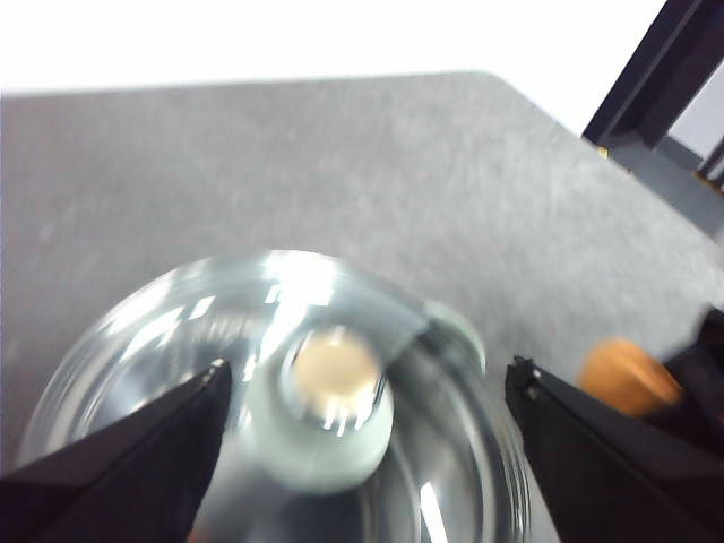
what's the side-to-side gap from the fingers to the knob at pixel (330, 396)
left by 1.7 cm
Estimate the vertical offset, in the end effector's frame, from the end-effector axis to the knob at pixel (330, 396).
down by 5.3 cm
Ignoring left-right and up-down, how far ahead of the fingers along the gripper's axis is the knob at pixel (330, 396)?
6.9 cm
